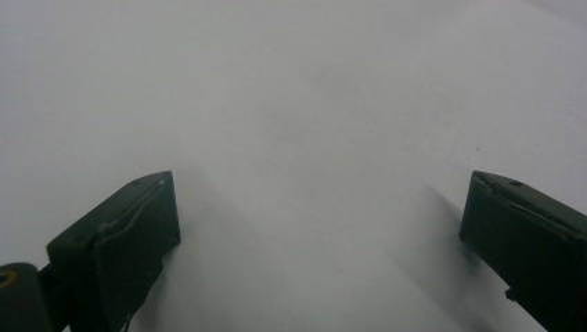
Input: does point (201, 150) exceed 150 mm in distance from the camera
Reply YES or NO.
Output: NO
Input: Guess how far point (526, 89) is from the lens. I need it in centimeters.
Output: 13.1 cm
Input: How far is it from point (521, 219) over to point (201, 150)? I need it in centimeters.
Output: 10.1 cm
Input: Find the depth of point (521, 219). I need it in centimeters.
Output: 6.8 cm
